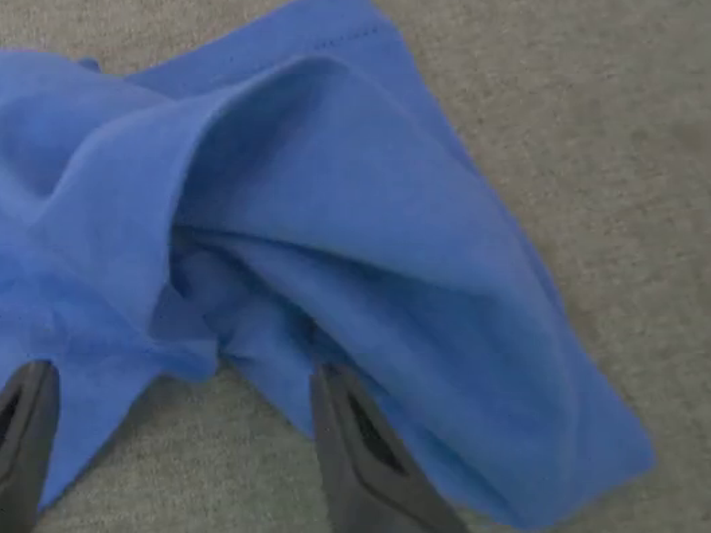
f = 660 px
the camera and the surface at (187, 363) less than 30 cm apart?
yes

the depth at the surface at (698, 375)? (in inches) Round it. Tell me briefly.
The surface at (698, 375) appears at a camera distance of 6 in.

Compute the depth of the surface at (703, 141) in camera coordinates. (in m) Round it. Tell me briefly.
The camera sees the surface at (703, 141) at a depth of 0.18 m.

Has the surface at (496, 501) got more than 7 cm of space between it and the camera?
yes

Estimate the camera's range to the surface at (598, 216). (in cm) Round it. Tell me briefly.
Relative to the camera, the surface at (598, 216) sits at a depth of 17 cm.

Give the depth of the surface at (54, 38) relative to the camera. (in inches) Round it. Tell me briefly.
The camera is separated from the surface at (54, 38) by 8 in.

